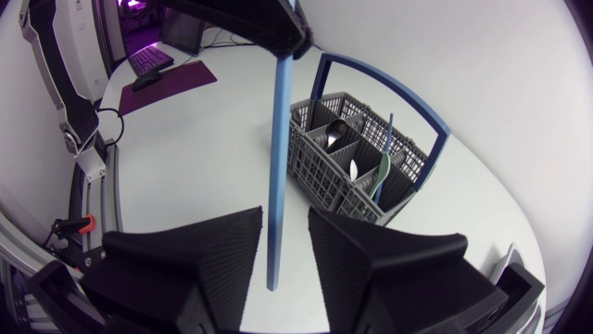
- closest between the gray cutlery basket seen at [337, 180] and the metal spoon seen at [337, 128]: the gray cutlery basket
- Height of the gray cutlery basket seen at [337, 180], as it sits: 12.8 cm
